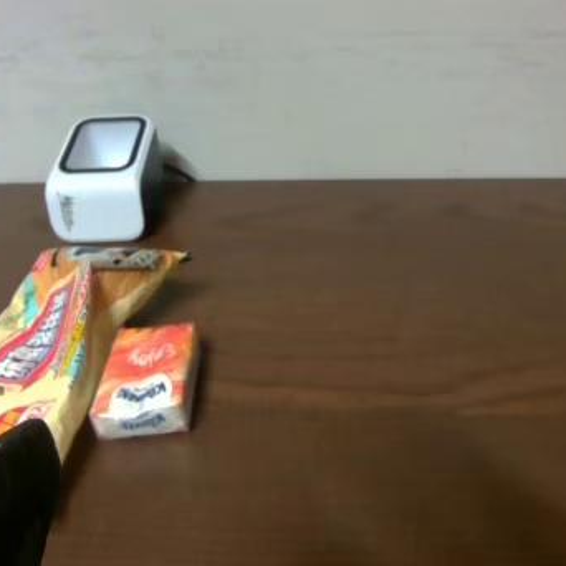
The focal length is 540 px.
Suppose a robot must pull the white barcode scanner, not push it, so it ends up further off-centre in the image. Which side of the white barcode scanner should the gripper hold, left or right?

left

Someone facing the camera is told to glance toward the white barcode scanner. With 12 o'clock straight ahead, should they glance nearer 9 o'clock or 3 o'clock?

3 o'clock

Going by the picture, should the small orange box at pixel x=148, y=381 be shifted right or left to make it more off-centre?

left

